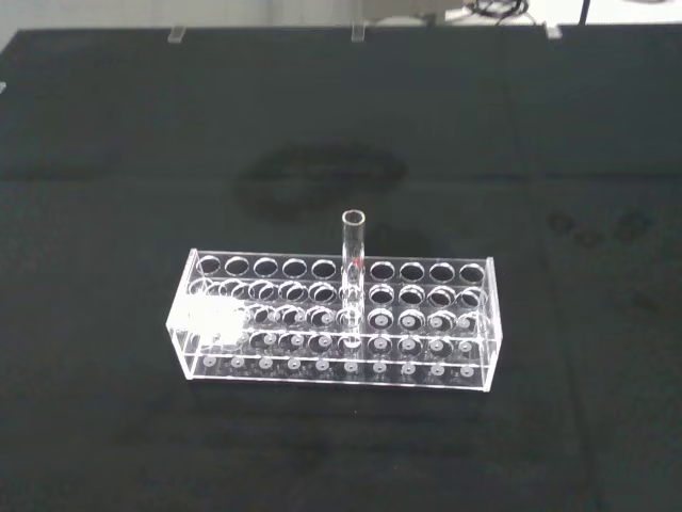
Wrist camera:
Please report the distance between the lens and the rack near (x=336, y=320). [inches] Depth: 20.3 in.
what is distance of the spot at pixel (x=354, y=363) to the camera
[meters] Roughly 0.531 m from the viewpoint.
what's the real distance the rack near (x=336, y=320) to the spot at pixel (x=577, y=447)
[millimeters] Approximately 205 mm.
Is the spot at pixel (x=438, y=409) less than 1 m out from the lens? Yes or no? Yes
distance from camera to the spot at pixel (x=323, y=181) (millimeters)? It's about 706 mm away.
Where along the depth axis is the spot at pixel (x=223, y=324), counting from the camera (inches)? The depth is 20.7 in.
